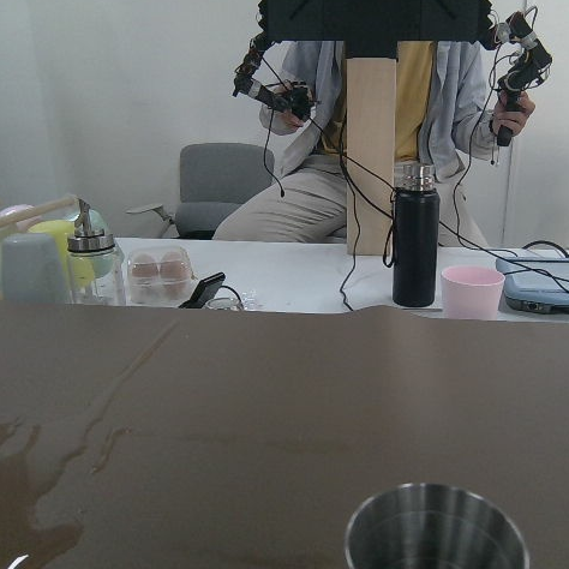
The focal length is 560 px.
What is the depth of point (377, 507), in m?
0.322
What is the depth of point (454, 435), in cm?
39.1
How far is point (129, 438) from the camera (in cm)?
38.3
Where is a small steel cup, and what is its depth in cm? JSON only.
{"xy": [417, 526], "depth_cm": 30.8}
